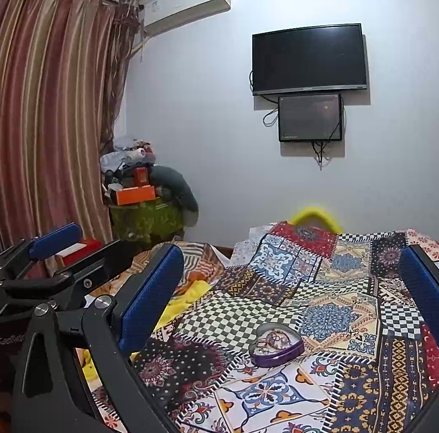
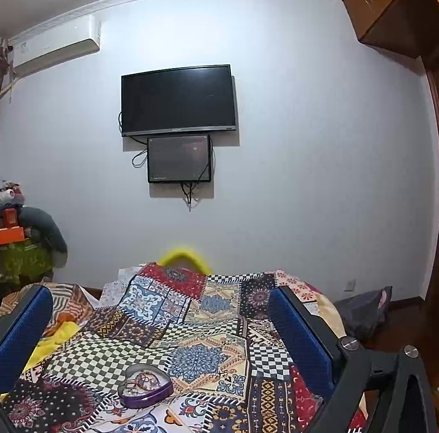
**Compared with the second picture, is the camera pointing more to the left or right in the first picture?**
left

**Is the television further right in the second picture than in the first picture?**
no

